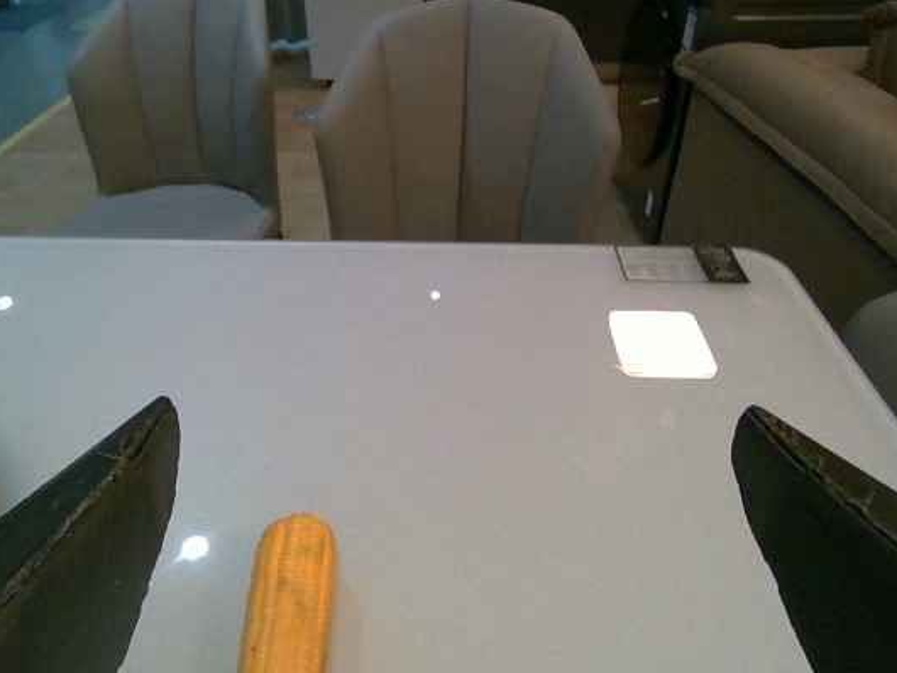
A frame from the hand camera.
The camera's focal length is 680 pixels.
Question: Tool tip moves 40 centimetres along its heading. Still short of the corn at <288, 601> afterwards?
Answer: no

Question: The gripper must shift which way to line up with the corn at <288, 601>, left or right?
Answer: My answer: left.

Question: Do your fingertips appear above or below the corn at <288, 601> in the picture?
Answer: The fingertips appear above the corn at <288, 601> in the picture.

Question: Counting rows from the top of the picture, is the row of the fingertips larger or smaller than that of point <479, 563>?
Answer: The row number is smaller for the fingertips.

